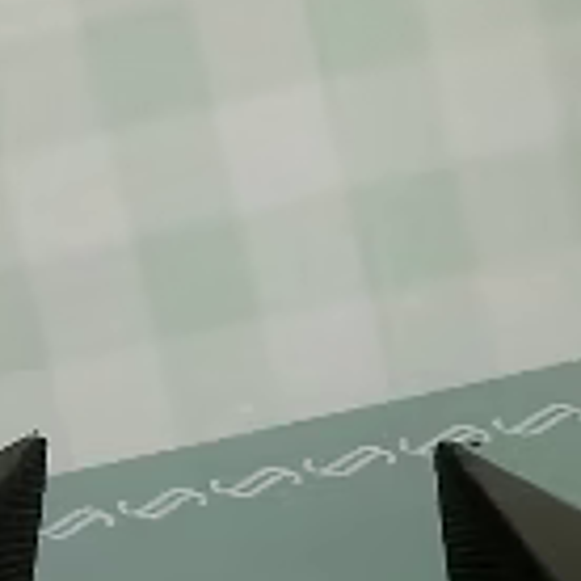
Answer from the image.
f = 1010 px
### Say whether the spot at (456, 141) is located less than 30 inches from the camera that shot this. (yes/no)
Yes

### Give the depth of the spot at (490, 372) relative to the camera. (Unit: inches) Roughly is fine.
The spot at (490, 372) sits about 14 inches away.

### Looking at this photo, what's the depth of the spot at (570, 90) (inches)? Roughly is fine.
Its depth is about 14 inches.

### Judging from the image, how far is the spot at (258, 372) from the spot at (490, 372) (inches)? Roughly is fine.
Straight line: 3 inches.

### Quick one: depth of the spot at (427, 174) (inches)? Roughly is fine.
14 inches, roughly.

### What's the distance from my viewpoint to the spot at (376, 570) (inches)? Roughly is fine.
The camera is 14 inches from the spot at (376, 570).

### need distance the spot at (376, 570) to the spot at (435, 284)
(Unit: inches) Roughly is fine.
I'd say 4 inches.

